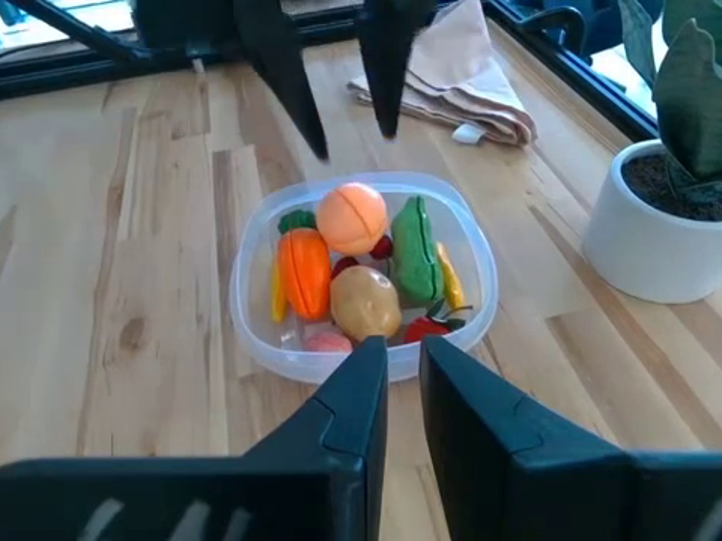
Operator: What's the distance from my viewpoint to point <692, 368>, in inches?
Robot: ~12.7 in
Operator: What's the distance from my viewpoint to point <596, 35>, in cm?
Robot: ~67.5 cm
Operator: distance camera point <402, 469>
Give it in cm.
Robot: ~28.6 cm
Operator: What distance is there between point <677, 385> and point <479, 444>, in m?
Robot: ~0.315 m
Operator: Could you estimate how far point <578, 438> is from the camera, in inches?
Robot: ~2.5 in
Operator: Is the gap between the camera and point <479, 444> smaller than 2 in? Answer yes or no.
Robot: no
